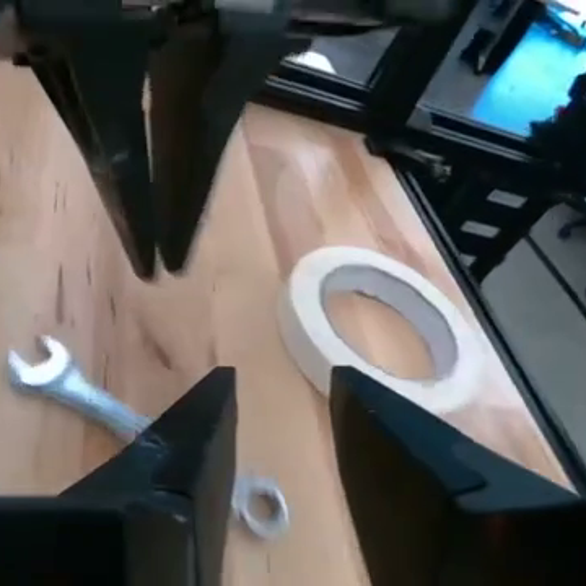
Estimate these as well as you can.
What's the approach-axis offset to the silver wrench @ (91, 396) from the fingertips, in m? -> ~0.085 metres.
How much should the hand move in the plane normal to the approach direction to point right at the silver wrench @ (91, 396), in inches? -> Left 2.8 inches, down 2.0 inches.
